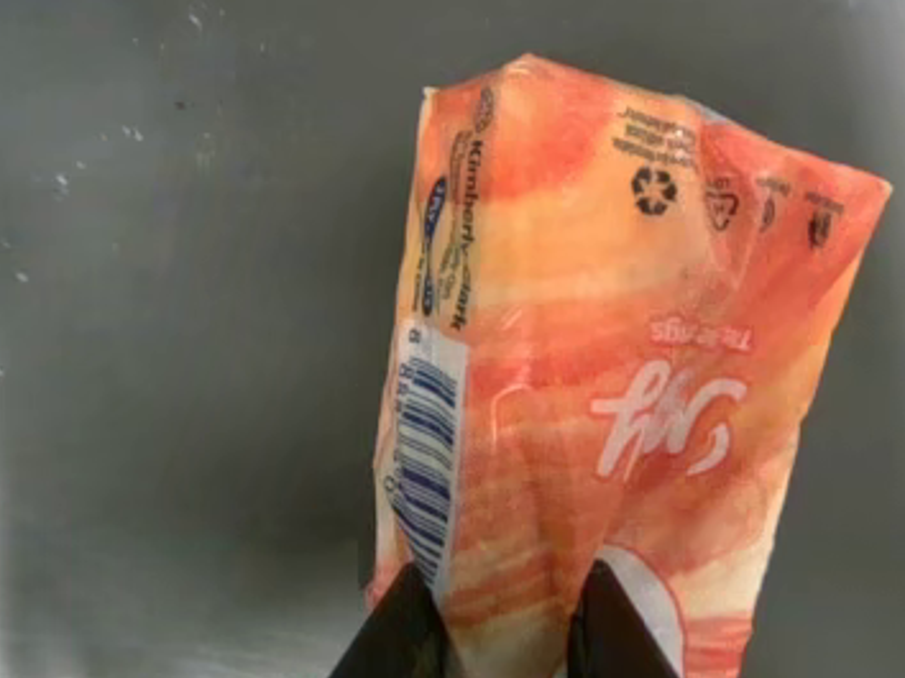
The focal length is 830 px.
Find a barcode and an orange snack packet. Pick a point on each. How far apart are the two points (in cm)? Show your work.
Barcode: pixel (433, 356), depth ≈ 7.6 cm
Orange snack packet: pixel (637, 241), depth ≈ 7.6 cm
Offset across the image ≈ 2.1 cm
Depth offset = 7.6 - 7.6 = 0.0 cm
Total distance = sqrt(offset across the image^2 + depth offset^2) = sqrt(2.1^2 + 0.0^2) = 2.1 cm
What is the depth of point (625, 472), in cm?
8.0
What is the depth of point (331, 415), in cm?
10.7
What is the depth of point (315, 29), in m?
0.101
